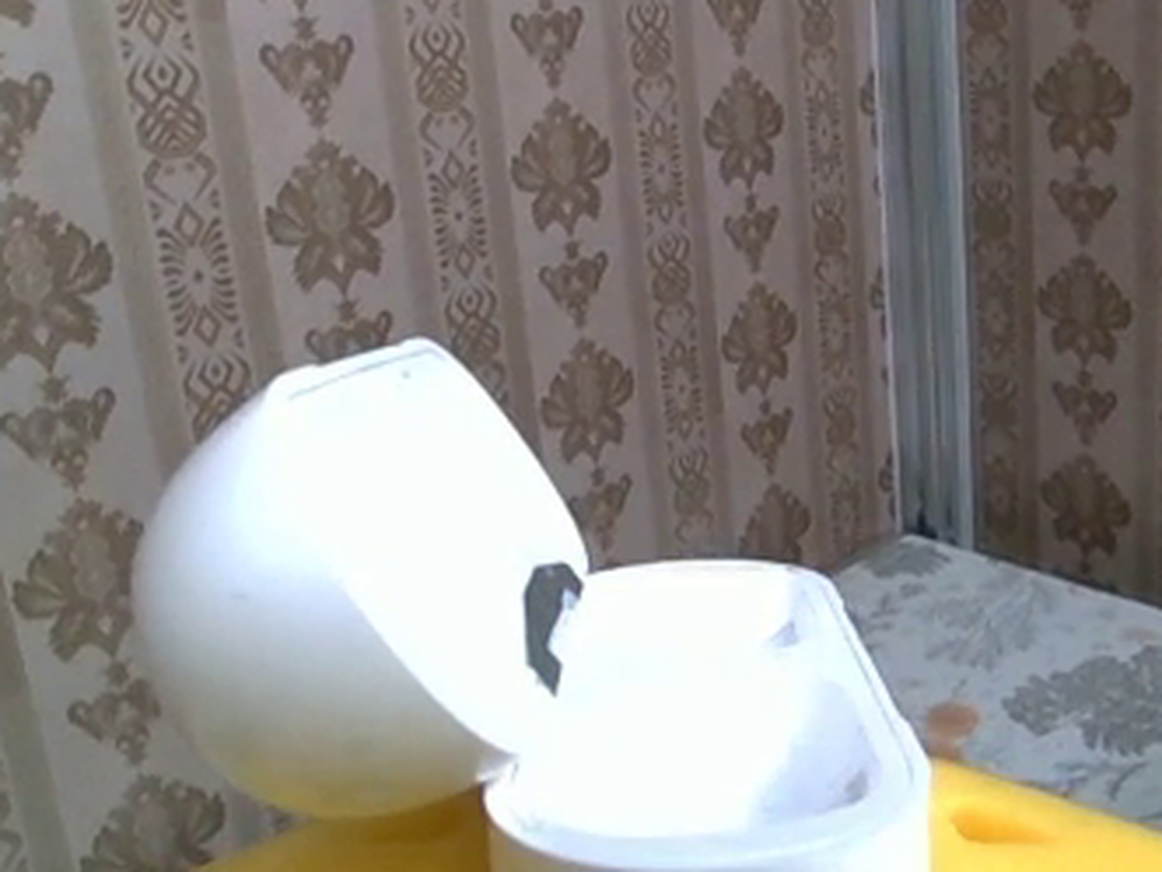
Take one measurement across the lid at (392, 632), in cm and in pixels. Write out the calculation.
Actual size ≈ 2.0 cm
Opposite edges: (224, 421), (499, 765)
Size in the image = √((499 - 224)² + (765 - 421)²) = 440 px
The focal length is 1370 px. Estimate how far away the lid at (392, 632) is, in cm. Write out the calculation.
Depth = focal length · actual size / size in the image = 1370 · 2.0 / 440 = 6.2 cm
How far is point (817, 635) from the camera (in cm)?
8.6
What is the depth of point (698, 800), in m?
0.070
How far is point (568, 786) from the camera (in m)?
0.067
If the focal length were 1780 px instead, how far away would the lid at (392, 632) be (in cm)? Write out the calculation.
Depth = focal length · actual size / size in the image = 1780 · 2.0 / 440 = 8.1 cm
